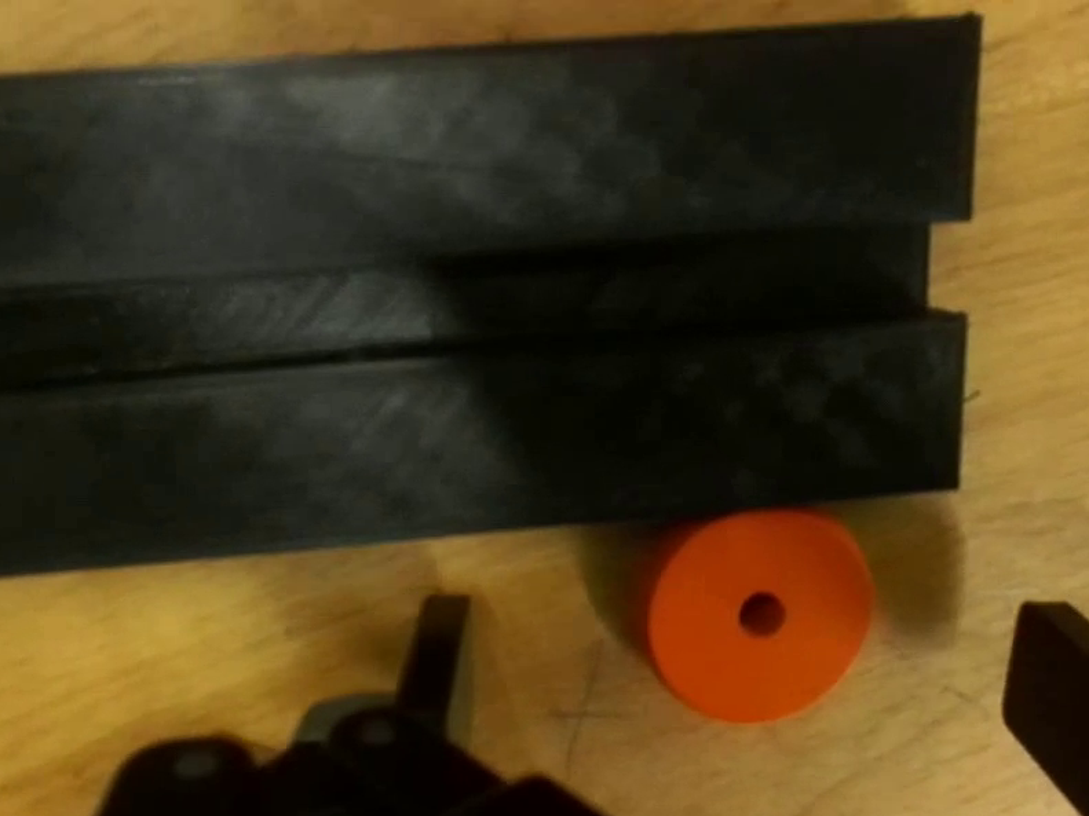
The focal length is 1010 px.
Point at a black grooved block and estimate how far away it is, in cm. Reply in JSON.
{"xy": [486, 438], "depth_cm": 13.9}
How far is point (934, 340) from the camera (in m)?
0.140
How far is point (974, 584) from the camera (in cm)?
16.7
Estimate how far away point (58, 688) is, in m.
0.158
